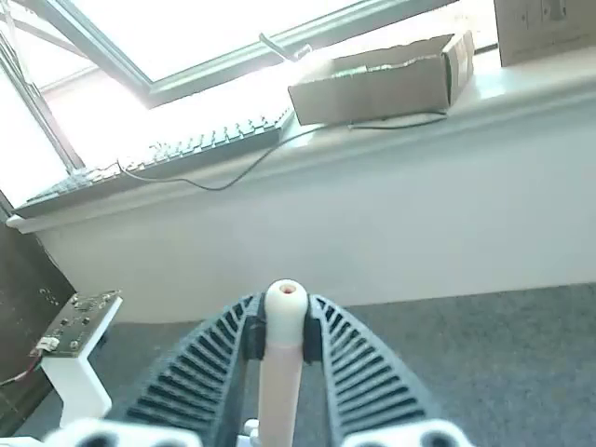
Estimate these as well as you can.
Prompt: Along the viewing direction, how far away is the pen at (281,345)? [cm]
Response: 12.5

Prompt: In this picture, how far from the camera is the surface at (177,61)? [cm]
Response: 88.9

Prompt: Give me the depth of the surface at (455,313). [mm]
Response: 560

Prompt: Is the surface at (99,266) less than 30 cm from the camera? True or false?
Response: false

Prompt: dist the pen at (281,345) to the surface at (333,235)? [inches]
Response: 17.8

